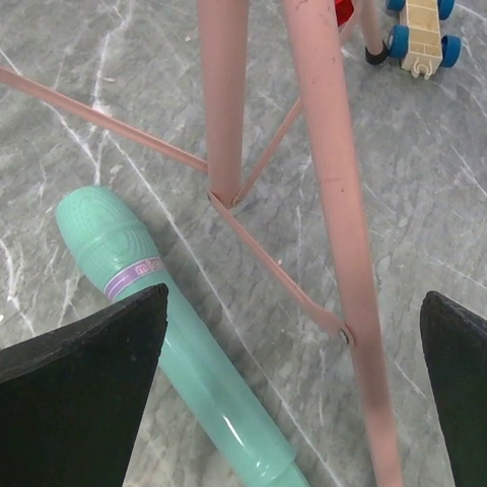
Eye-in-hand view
Seen from the wrist camera, is moving the mint-green tube toward the wheeled toy a move to the right or to the left? Right.
In image coordinates, must the wheeled toy move up or down to reach the mint-green tube? Down.
Destination is the mint-green tube. Moving the wheeled toy there: closer to the camera or farther from the camera? Closer.
